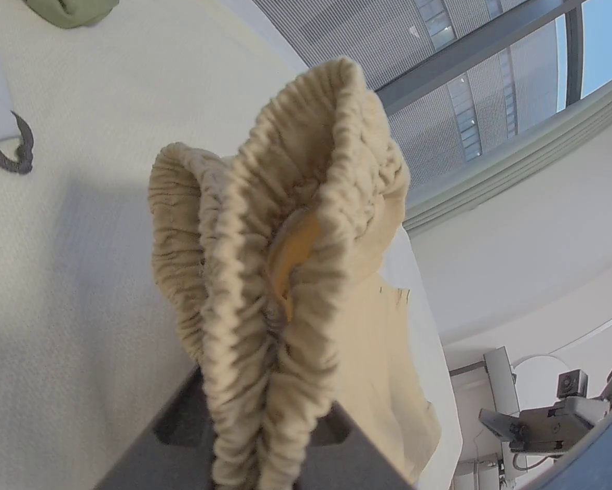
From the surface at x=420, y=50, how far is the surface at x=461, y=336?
~197.5 cm
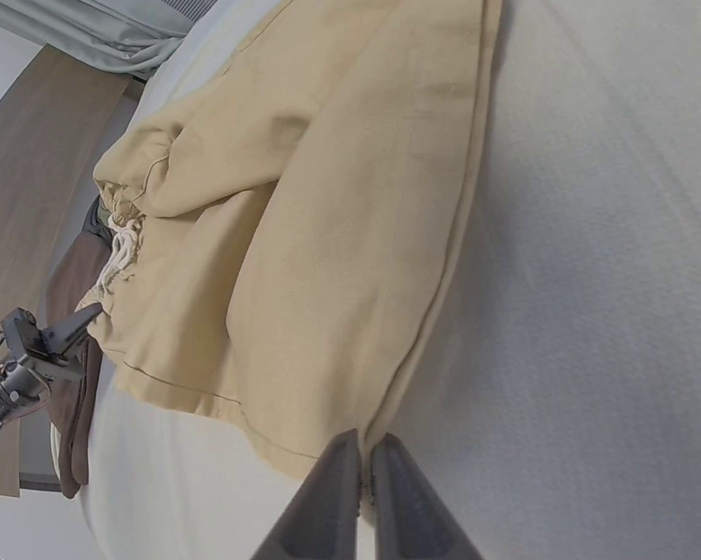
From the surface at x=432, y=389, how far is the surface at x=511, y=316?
~3.1 cm
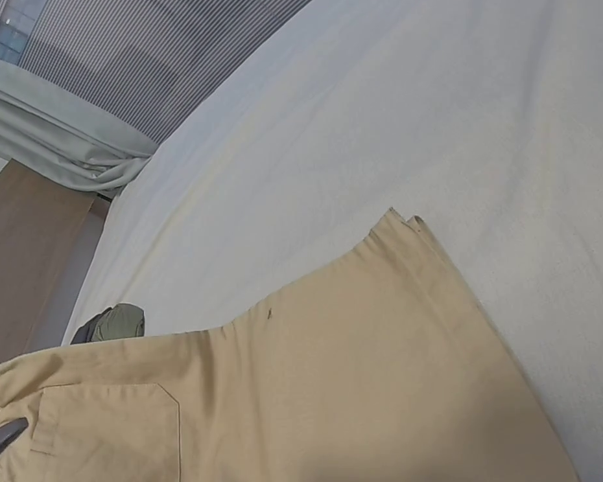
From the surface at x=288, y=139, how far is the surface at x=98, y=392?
~39.2 cm
